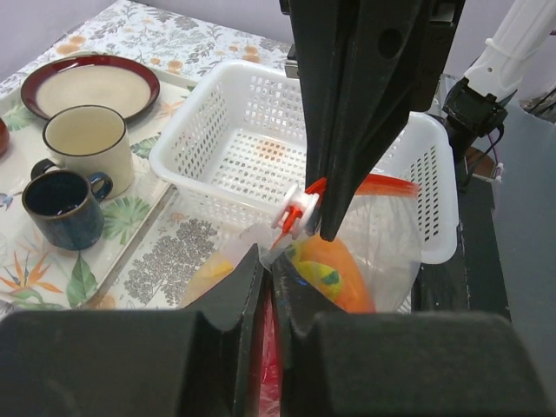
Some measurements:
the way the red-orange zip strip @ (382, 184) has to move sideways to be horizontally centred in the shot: left.
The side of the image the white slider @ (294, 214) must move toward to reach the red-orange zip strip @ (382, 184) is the right.
